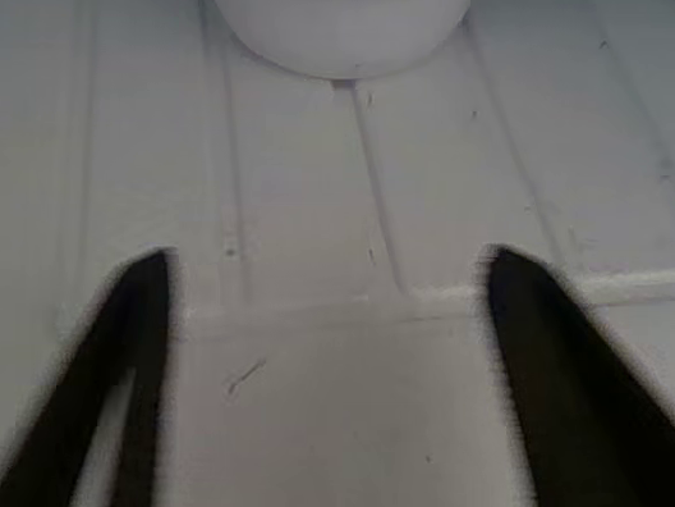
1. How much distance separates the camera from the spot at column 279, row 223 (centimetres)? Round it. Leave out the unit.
18
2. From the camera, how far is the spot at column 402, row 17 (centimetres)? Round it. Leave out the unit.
19
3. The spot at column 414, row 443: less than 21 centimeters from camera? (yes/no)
yes
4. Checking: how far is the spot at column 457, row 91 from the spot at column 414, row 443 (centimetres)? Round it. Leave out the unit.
9
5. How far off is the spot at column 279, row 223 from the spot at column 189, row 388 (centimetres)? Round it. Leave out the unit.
4
